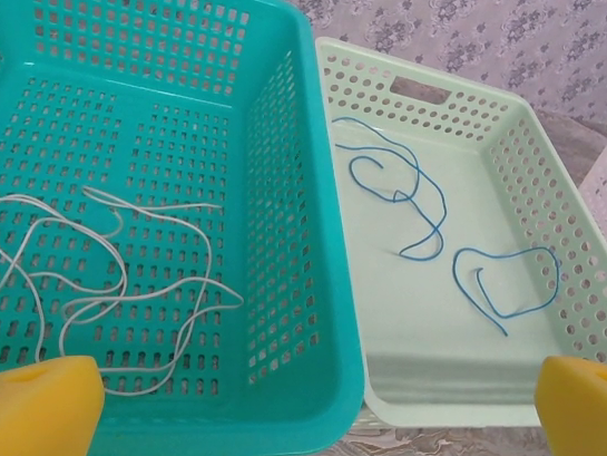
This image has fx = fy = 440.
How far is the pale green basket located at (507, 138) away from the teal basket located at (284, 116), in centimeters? Roughly 29.3 centimeters in a straight line.
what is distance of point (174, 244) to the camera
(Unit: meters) Somewhere near 0.317 meters.
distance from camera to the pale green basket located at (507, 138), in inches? It's about 19.1 inches away.
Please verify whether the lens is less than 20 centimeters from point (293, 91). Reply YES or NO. NO
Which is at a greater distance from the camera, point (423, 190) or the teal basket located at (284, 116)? It would be point (423, 190).
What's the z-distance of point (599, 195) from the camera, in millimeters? The camera is 476 millimeters from point (599, 195).
